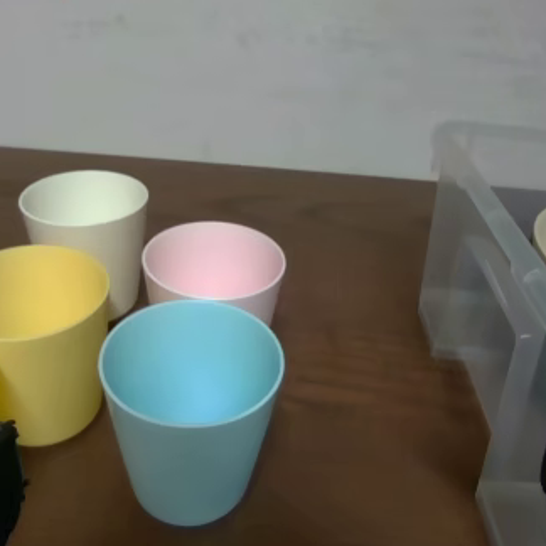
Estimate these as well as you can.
Imagine looking back at the camera from the far side of the scene. Would the yellow cup near (22, 300) be on your right or left compared to the blue cup near (191, 356)? Answer in JSON.
Answer:
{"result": "right"}
If you subtract the horizontal image position of the yellow cup near (22, 300) from that of the pink cup near (209, 260), measured from the left edge, is the result positive? Answer in JSON.
Answer:
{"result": "yes"}
If the camera wanted to lean toward the blue cup near (191, 356), which way would it lean, left or right? Answer in JSON.
Answer:
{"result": "left"}
